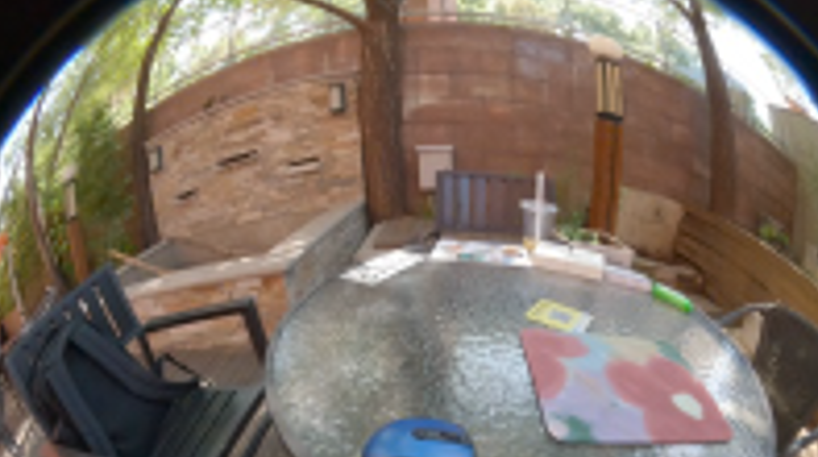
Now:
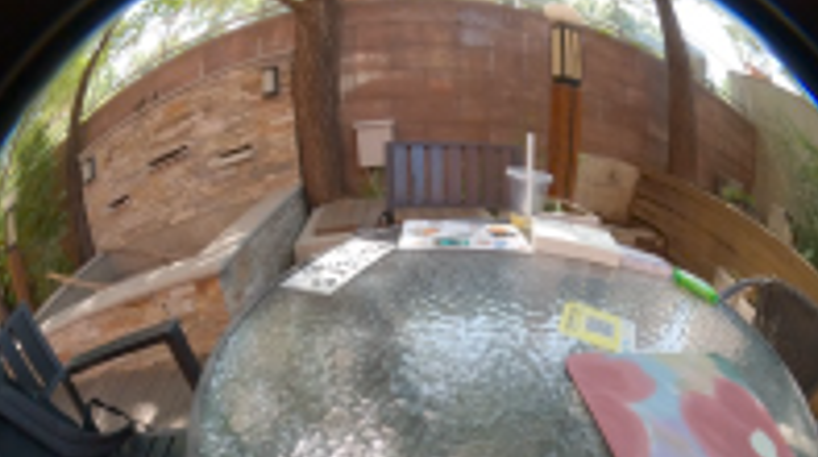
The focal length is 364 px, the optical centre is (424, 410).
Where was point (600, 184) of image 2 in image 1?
[645, 221]
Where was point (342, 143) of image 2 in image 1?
[404, 164]
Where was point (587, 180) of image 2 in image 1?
[633, 216]
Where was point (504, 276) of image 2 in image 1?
[505, 283]
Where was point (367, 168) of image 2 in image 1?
[426, 190]
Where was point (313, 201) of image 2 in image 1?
[375, 217]
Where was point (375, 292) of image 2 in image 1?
[407, 289]
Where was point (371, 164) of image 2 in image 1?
[429, 187]
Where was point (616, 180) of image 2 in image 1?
[662, 217]
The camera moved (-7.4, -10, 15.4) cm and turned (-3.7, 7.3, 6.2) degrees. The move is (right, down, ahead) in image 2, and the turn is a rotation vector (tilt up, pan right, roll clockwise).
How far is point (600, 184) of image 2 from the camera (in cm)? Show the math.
In image 1: (645, 221)
Lens distortion: too large to triangulate
Depth by eye ≈ 278.9 cm
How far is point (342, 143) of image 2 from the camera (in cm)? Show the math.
In image 1: (404, 164)
Lens distortion: too large to triangulate
Depth by eye ≈ 252.6 cm
